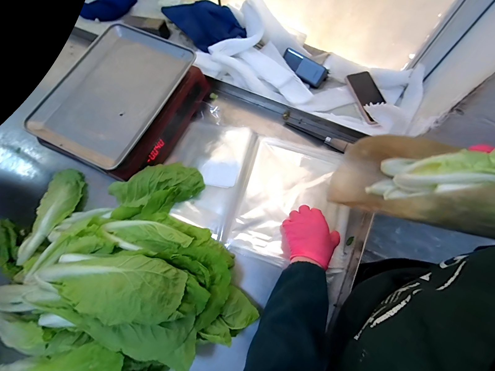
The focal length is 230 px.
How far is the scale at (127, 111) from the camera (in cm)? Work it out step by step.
Opposite edges: (163, 38), (84, 163)
Physical span ≈ 34.8 cm
Span in pixels = √((163 - 84)² + (163 - 38)²) = 148 px
Depth = focal length × physical span / span in pixels = 230 × 34.8 / 148 = 54.1 cm
